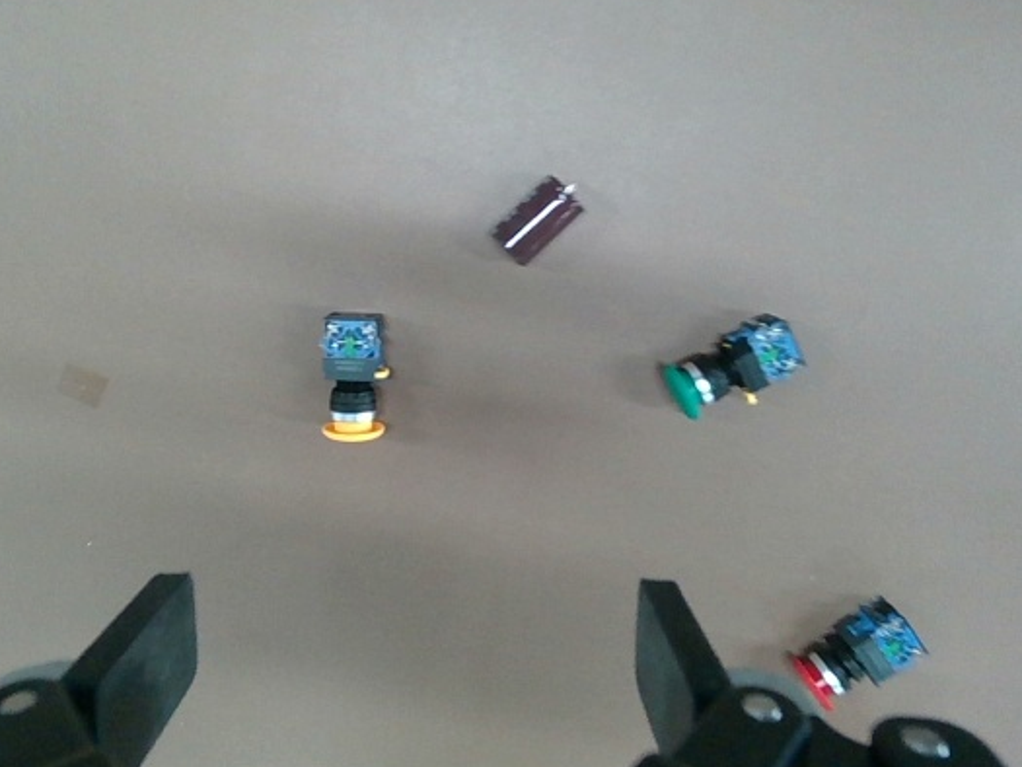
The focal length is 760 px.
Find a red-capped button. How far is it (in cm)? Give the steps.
Pixel: (857, 649)
Opposite edges: (808, 687), (906, 621)
Size in the image = √((906 − 808)² + (687 − 621)²) = 118 px
Physical size ≈ 7.8 cm
Depth = focal length × physical size ÷ size in the image = 760 × 7.8 ÷ 118 = 50.2 cm
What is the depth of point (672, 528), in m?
0.507
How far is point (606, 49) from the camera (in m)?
0.450
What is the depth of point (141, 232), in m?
0.481
